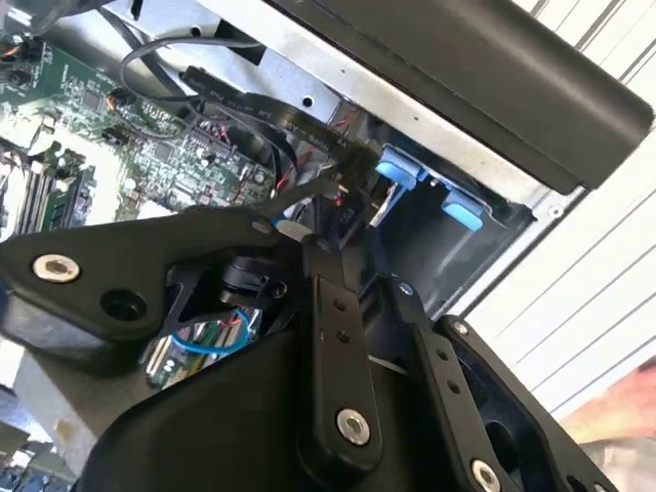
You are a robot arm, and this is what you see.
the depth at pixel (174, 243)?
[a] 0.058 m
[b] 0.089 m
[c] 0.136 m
b

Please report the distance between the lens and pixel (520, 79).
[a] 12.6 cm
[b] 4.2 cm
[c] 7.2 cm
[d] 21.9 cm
a

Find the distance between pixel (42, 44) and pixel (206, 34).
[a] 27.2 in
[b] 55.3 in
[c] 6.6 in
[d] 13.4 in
c

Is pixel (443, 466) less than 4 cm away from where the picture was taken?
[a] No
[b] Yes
a

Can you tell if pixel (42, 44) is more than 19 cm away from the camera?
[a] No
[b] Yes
b

